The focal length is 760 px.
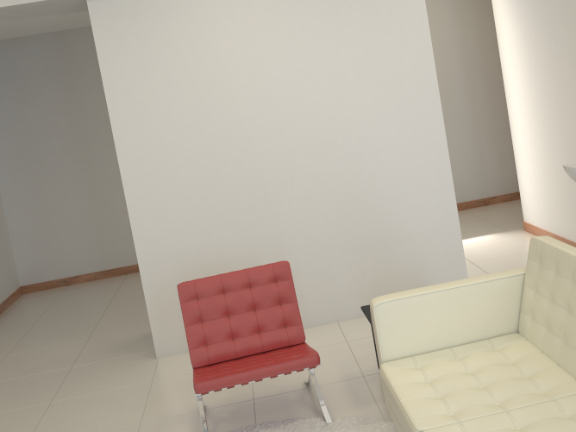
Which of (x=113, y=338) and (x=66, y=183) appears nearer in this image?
(x=113, y=338)

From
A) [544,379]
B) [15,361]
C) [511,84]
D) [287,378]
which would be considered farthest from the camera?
[511,84]

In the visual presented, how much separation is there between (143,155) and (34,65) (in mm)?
3890

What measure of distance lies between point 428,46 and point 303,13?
1.00 meters

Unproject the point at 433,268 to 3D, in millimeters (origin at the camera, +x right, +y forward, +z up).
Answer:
(1144, 6015, -412)

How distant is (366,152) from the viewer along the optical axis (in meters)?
5.83

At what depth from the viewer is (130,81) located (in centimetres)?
562

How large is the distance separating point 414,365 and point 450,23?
6360mm

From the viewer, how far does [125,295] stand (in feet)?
27.0

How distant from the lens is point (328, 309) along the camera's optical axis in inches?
236

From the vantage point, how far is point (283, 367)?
419cm

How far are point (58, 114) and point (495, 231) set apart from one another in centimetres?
515

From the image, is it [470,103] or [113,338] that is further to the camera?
[470,103]

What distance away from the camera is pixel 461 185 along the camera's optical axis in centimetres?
947

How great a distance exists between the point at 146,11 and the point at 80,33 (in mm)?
3621

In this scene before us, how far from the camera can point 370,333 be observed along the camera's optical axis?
18.5 feet

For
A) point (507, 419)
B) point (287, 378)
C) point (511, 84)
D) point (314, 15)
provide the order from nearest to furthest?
point (507, 419) < point (287, 378) < point (314, 15) < point (511, 84)

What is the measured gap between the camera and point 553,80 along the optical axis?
21.1 ft

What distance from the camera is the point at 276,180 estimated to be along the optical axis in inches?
229

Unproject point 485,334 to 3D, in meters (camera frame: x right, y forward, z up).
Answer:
(1.00, 3.86, -0.59)

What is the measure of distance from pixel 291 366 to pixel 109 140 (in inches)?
219

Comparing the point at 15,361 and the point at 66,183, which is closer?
the point at 15,361

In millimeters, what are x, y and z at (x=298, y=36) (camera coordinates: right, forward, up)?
(81, 5665, 1349)
